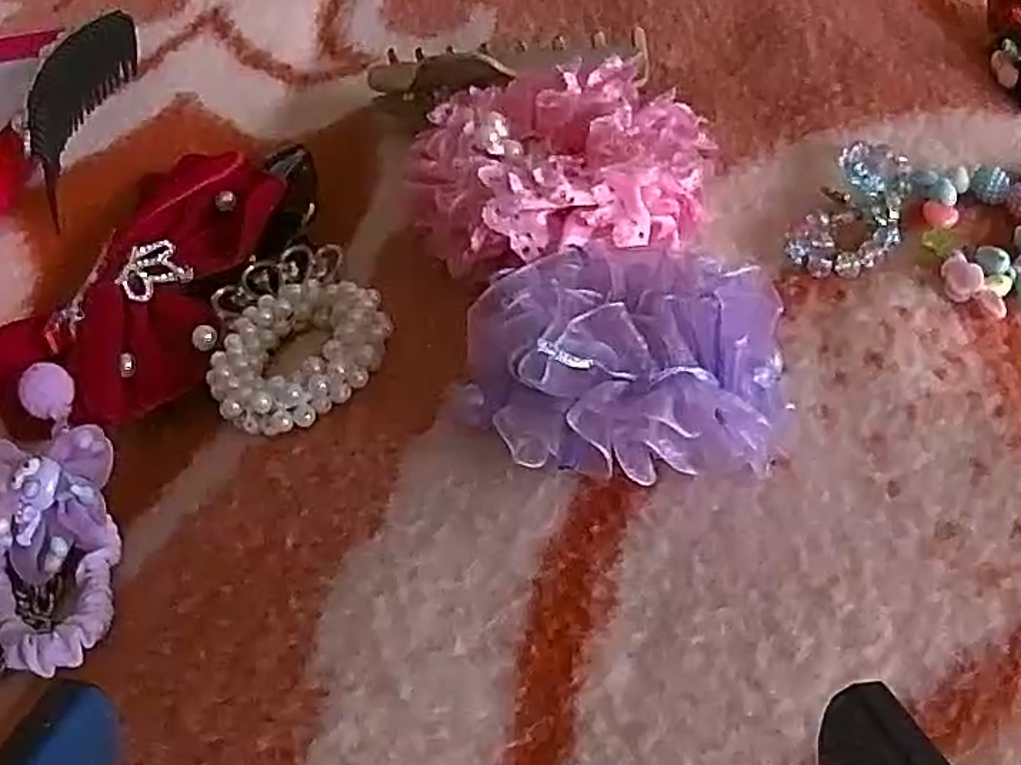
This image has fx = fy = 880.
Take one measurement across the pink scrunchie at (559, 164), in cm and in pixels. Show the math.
Physical size ≈ 9.0 cm
Edge pixels: (411, 185), (713, 141)
Size in pixels = sqrt((713 - 411)^2 + (185 - 141)^2) = 305 px
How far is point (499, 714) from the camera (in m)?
0.158
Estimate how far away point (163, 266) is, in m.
0.278
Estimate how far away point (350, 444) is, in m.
0.219
